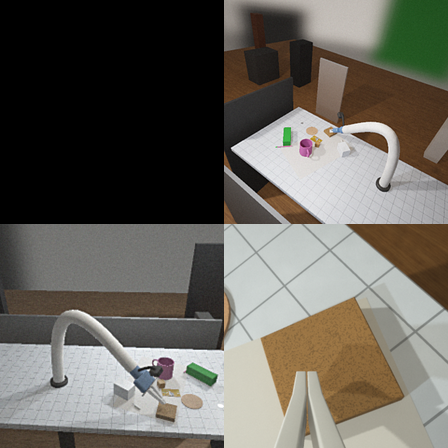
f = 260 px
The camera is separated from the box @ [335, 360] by 18.7 centimeters.
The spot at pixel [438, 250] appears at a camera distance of 121.0 centimeters.
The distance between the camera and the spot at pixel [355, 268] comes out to 23.6 centimeters.
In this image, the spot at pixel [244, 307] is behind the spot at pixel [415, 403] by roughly 4.6 centimeters.
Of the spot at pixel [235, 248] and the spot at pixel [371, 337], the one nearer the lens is the spot at pixel [371, 337].
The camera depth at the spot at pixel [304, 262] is 24.6 centimeters.
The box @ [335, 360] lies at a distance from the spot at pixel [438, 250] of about 117.5 centimeters.
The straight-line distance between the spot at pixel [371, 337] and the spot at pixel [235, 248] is 17.5 centimeters.
